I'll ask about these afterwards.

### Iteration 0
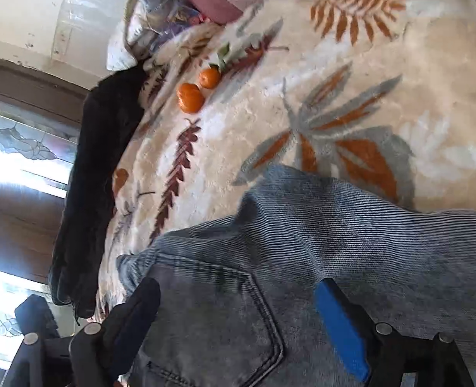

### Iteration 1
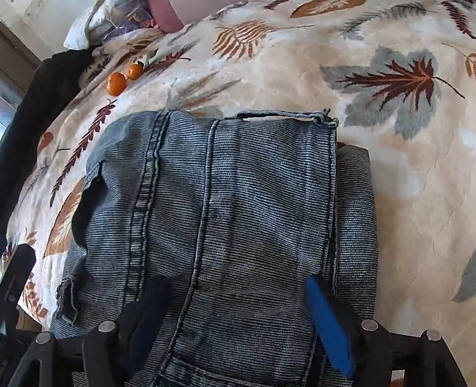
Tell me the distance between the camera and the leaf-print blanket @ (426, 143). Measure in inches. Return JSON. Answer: {"answer_in": 5.3}
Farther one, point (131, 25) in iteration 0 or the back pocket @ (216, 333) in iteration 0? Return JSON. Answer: {"answer": "point (131, 25) in iteration 0"}
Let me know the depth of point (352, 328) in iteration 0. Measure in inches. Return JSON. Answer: {"answer_in": 2.6}
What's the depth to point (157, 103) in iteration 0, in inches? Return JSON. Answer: {"answer_in": 18.5}
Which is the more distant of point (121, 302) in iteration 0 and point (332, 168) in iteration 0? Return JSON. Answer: {"answer": "point (121, 302) in iteration 0"}
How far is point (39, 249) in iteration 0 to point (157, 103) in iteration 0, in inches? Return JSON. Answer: {"answer_in": 34.8}
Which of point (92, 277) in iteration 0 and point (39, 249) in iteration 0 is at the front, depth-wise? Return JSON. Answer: {"answer": "point (92, 277) in iteration 0"}
